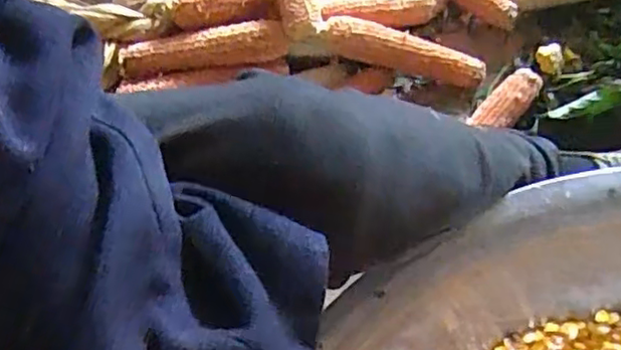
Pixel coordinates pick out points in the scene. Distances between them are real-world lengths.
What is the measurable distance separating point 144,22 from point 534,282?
446 millimetres

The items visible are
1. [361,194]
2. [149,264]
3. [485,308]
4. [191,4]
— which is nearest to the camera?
[149,264]

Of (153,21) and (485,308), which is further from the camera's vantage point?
(153,21)

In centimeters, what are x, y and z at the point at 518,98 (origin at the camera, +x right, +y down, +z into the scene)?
(20.7, -7.8, 65.4)

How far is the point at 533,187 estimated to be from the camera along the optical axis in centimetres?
45.9

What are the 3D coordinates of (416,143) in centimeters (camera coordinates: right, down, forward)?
(5.4, -1.7, 33.9)

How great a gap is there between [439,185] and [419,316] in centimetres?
14.1

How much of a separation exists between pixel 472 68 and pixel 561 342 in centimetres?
28.4

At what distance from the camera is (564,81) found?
0.688 meters

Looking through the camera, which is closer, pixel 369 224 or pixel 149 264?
pixel 149 264

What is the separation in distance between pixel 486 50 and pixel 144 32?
38.2 centimetres

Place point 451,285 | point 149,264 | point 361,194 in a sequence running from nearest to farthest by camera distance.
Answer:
1. point 149,264
2. point 361,194
3. point 451,285

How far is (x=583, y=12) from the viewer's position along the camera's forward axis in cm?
71.5

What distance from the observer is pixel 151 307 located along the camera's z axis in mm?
213

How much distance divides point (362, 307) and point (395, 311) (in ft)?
0.086

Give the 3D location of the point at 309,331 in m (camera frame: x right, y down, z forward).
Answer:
(-0.001, 0.055, 0.238)

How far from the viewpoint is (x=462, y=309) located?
497mm

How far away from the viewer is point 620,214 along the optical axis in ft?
1.530

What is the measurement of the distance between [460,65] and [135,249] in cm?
53.7

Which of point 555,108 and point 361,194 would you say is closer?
point 361,194

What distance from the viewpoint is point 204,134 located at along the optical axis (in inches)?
10.12

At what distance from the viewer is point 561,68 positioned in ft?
2.265

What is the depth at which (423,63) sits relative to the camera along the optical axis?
68.6 cm
